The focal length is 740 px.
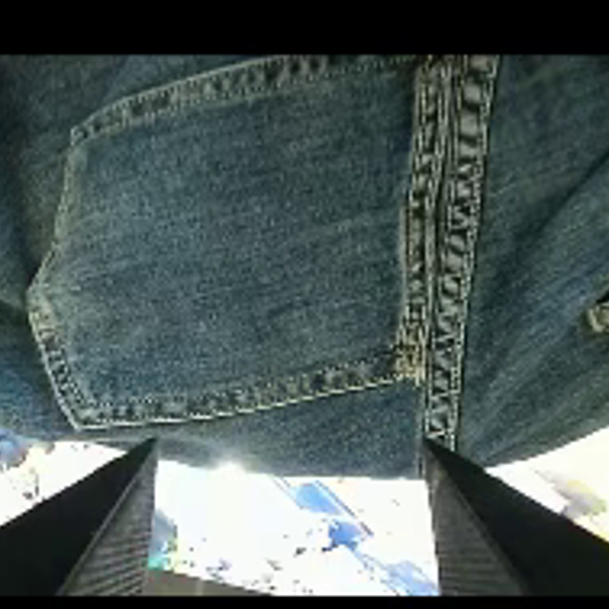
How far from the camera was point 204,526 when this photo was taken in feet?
1.024

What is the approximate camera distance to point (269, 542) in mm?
310

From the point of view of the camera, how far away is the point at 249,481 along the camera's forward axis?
0.302 meters

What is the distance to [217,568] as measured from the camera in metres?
0.317

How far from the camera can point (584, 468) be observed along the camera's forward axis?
10.95 inches

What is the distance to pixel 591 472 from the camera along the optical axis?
0.913ft

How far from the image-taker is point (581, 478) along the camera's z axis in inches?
11.00

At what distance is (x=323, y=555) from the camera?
308mm
